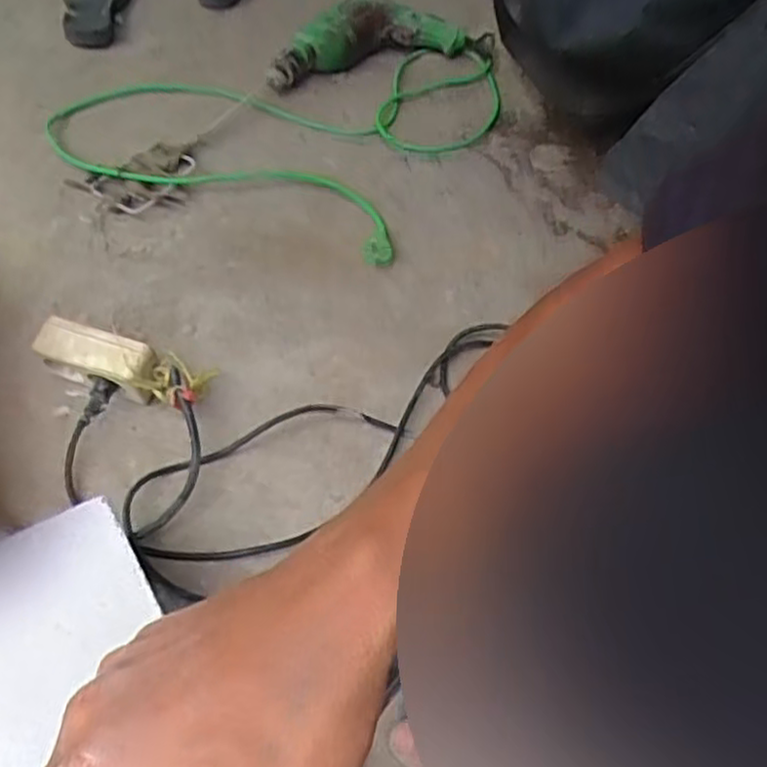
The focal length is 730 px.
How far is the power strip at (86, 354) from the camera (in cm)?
65.4
